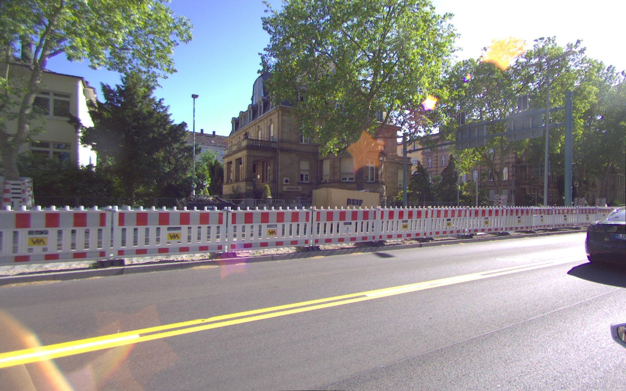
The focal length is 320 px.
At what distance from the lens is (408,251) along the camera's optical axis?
8837 mm

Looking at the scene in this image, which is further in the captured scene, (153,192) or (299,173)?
(299,173)

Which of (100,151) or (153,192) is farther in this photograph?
(153,192)

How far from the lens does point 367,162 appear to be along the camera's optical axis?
1330 inches

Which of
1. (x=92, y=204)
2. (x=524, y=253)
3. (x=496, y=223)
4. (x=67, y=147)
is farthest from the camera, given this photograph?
(x=67, y=147)

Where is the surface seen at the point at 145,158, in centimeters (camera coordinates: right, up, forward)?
(-1119, 252, 2121)

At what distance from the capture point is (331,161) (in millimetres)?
33399

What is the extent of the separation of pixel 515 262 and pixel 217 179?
148 feet

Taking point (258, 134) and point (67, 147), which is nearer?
point (67, 147)

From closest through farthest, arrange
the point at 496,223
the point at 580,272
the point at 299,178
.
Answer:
the point at 580,272, the point at 496,223, the point at 299,178

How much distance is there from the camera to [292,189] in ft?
111

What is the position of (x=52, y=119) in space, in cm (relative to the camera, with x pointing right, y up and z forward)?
(-1842, 529, 2245)

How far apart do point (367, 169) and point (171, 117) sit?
19.1 meters

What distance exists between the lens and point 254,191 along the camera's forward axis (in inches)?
1452

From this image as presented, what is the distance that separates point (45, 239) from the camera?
48.3 ft

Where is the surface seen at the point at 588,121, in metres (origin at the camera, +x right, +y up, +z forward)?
(38.03, 10.30, 44.72)

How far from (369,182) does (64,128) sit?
1013 inches

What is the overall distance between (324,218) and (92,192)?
18.8 m

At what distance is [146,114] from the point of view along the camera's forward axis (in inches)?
821

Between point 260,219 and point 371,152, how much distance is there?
1070 inches

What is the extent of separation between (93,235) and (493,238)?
58.8 feet

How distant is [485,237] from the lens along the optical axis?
11.9 m

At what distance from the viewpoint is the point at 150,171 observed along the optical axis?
23.1m
